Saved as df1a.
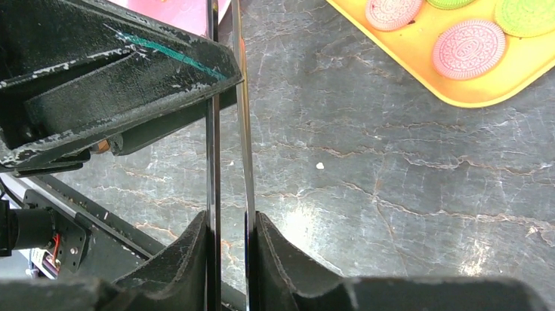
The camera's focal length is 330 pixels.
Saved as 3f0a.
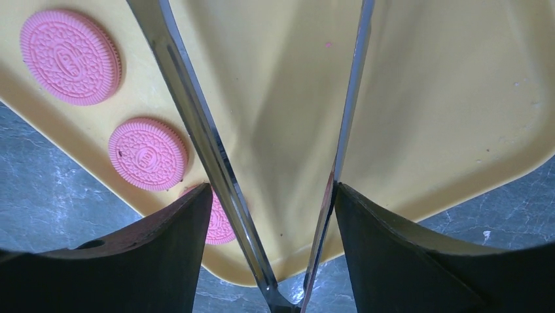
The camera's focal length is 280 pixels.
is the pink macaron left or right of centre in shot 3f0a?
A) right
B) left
B) left
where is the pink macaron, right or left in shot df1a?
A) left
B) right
B) right
